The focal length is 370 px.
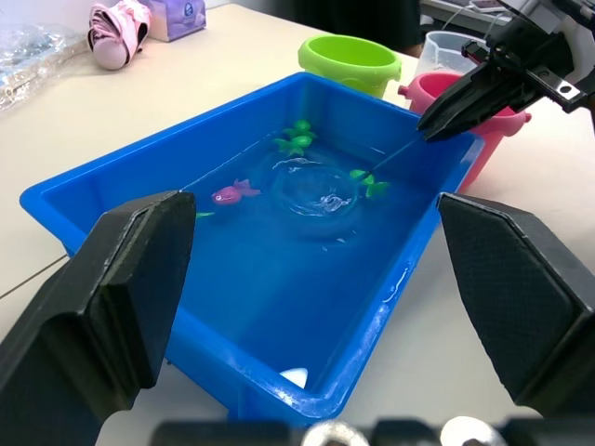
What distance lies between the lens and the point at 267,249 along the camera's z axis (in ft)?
0.870

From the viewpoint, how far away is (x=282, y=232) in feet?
0.913

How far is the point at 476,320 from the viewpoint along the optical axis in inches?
3.19

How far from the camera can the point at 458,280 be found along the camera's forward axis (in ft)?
0.294

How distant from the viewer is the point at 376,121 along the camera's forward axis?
330mm

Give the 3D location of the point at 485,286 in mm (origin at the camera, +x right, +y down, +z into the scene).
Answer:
(40, 13, 76)

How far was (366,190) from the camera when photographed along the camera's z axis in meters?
0.329

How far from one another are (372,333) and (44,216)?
0.166 metres

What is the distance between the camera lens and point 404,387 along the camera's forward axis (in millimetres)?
203

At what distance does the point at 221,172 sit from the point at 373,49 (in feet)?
0.852

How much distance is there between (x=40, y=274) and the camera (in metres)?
0.228

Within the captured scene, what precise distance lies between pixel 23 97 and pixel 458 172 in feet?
1.531

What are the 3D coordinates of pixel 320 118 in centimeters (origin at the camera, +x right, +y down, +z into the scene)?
(2.5, -10.5, 36.6)

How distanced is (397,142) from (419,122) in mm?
31

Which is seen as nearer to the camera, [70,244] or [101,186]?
[70,244]

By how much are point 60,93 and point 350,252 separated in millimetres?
398

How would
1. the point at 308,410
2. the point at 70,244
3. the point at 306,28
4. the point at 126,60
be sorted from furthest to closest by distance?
1. the point at 306,28
2. the point at 126,60
3. the point at 70,244
4. the point at 308,410

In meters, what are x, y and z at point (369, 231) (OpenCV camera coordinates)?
(0.058, 0.007, 0.286)

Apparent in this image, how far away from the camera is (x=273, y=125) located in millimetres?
347

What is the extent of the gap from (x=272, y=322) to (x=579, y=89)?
0.255 metres

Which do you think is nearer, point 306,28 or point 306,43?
point 306,43

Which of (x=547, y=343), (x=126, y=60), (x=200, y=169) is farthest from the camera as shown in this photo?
(x=126, y=60)

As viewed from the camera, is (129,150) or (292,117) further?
(292,117)
